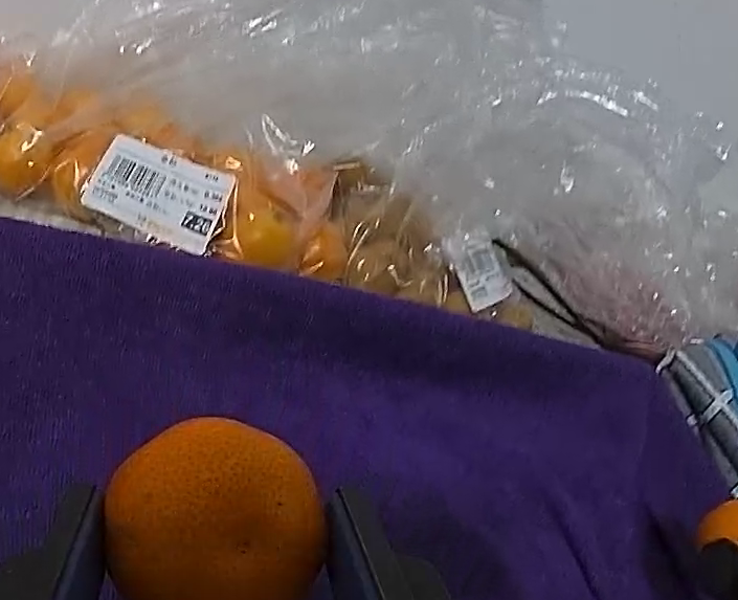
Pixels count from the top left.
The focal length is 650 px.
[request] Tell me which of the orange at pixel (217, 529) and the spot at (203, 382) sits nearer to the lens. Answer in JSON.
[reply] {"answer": "orange at pixel (217, 529)"}
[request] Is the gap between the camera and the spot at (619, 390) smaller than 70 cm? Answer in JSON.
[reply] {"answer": true}
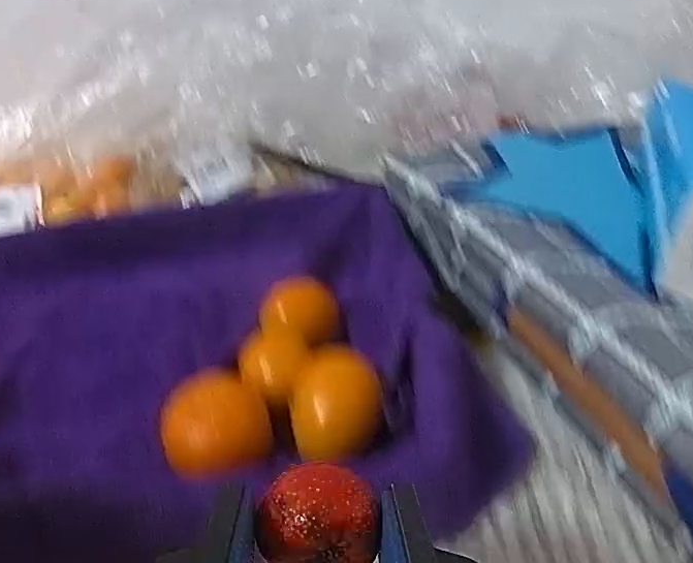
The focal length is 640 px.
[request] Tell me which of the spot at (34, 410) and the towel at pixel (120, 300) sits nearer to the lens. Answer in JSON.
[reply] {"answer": "spot at (34, 410)"}
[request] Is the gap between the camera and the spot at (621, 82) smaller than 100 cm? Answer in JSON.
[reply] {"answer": true}
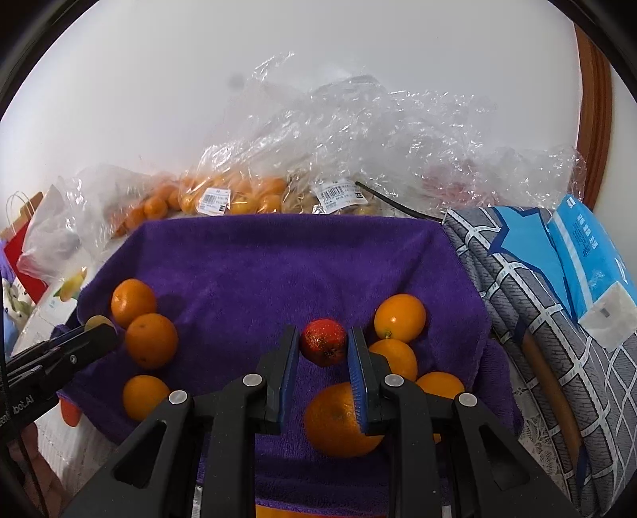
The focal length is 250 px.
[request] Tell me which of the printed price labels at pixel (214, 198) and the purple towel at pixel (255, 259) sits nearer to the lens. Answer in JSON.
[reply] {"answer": "purple towel"}
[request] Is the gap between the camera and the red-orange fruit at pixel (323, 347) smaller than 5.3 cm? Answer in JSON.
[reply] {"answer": false}
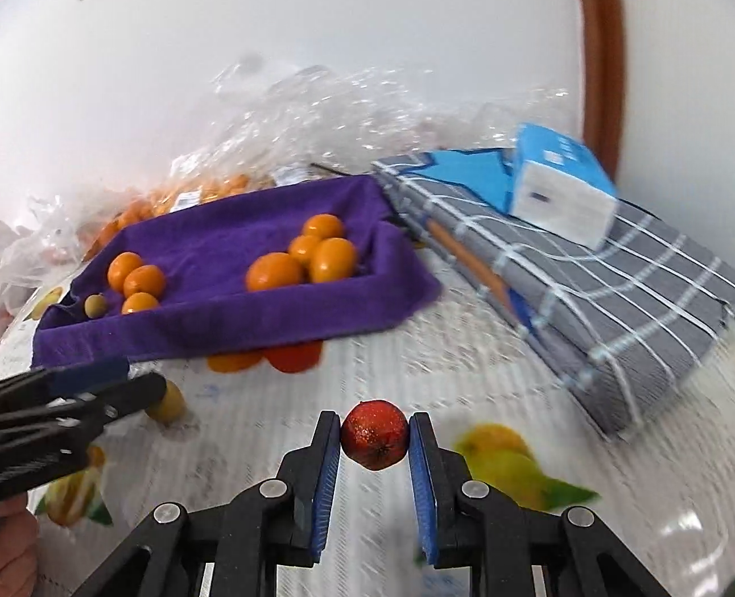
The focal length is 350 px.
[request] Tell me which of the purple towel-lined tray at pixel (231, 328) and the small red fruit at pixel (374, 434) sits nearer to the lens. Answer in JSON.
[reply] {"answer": "small red fruit"}
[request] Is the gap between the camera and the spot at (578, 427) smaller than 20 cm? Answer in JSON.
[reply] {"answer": true}
